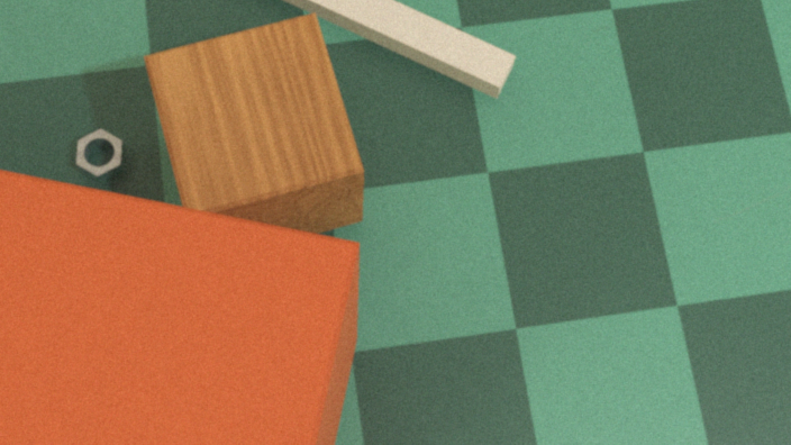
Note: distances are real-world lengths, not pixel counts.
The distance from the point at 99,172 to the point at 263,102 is 1.9 in.
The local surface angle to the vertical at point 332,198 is 0 deg.
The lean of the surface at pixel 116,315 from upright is 90 deg.
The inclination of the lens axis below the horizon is 73 deg.
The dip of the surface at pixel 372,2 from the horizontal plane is 0 deg.
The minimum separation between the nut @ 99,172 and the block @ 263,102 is 0.4 in.
